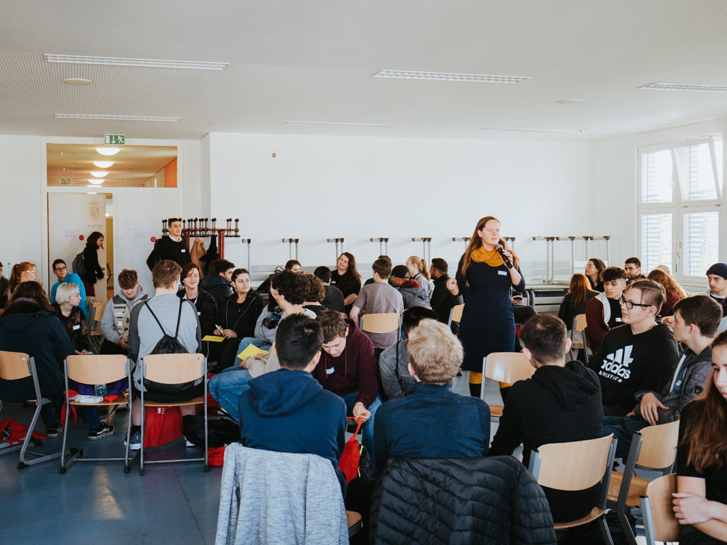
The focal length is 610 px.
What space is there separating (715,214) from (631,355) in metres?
6.52

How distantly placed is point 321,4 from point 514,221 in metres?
7.12

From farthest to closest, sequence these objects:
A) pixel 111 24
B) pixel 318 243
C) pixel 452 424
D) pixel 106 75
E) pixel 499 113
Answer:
1. pixel 318 243
2. pixel 499 113
3. pixel 106 75
4. pixel 111 24
5. pixel 452 424

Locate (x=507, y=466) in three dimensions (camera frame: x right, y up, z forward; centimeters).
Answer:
(43, -59, 185)

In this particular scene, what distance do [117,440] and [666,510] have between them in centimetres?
387

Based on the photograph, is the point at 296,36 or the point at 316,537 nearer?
the point at 316,537

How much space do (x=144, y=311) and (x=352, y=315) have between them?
6.71 ft

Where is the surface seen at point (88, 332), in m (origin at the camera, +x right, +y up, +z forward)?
(-2.69, -0.58, 6.02)

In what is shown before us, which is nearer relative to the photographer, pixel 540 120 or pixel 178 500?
pixel 178 500

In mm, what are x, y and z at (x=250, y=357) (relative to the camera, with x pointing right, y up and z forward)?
(-693, -520, 3762)

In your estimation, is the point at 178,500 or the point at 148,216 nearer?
the point at 178,500

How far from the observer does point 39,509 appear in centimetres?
335

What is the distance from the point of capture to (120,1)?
391 cm

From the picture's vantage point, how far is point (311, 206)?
960 centimetres

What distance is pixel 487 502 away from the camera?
1840 millimetres

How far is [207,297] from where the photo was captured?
537cm

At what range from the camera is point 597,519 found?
104 inches

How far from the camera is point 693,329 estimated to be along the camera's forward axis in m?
2.85

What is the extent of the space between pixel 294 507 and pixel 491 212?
8905mm

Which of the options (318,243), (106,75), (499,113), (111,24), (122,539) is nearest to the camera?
(122,539)

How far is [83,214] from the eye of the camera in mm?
9573

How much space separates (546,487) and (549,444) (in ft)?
0.76

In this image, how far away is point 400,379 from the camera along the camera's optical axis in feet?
10.5
